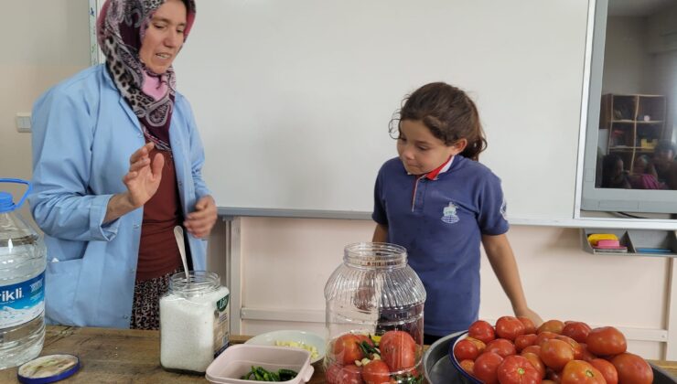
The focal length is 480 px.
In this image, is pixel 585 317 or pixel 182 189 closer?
pixel 182 189

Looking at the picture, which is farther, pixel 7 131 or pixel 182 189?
pixel 7 131

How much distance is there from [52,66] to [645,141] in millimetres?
2502

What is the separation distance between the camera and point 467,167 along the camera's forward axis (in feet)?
4.58

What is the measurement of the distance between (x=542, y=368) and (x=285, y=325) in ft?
4.99

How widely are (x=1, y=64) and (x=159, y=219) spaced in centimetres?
136

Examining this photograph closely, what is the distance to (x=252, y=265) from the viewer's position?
2.13 metres

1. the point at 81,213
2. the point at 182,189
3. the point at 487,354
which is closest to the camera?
the point at 487,354

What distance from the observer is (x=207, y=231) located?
137 cm

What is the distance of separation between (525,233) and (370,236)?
66 cm

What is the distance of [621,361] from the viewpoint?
758 mm

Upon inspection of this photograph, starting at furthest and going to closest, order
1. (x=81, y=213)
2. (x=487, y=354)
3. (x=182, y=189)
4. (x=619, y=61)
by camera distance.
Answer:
(x=619, y=61) > (x=182, y=189) > (x=81, y=213) > (x=487, y=354)

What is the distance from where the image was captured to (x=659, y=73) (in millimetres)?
1894

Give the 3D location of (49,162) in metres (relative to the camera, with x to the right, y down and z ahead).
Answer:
(-0.71, -0.07, 1.17)

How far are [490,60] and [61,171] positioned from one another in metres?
1.53

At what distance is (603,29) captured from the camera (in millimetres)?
1840

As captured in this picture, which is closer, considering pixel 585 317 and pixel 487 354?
pixel 487 354

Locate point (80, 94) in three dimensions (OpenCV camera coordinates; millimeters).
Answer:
(-664, -251, 1233)

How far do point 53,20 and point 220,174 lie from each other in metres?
0.98

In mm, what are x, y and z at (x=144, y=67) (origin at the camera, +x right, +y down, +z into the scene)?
(-549, -353, 1352)

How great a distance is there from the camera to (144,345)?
3.43 feet

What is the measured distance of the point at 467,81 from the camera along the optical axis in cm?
190

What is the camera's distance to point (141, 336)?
1.09m
